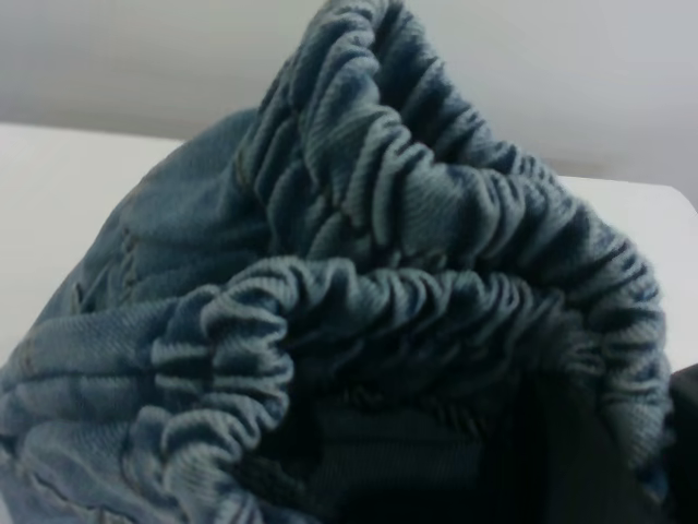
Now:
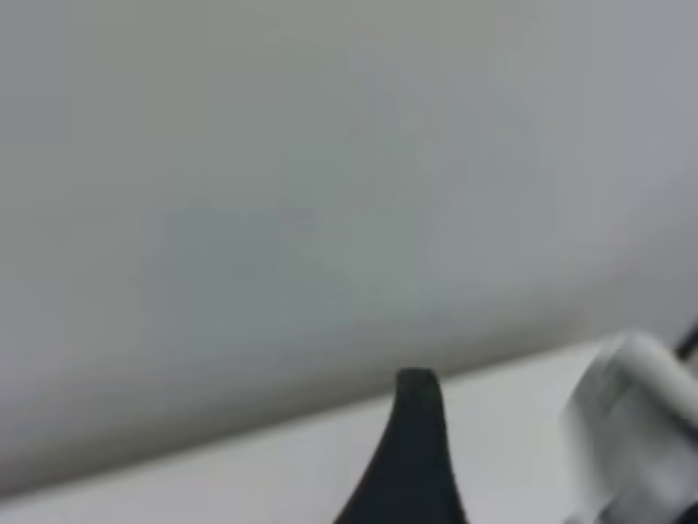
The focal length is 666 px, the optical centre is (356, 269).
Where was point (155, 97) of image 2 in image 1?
out of view
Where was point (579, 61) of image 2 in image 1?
out of view
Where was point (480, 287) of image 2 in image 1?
[565, 89]
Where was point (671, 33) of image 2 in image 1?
out of view
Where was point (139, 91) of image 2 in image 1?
out of view
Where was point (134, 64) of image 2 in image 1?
out of view
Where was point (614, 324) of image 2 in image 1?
[649, 180]
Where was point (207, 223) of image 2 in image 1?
out of view
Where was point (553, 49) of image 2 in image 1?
out of view
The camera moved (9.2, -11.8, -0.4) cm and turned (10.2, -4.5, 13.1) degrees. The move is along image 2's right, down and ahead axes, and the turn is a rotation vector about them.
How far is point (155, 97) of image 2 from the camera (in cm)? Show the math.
Same point in image 1: out of view, so can't triangulate
Estimated depth ≈ 35.4 cm
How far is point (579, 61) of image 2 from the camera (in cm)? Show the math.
Same point in image 1: out of view, so can't triangulate
Estimated depth ≈ 46.9 cm
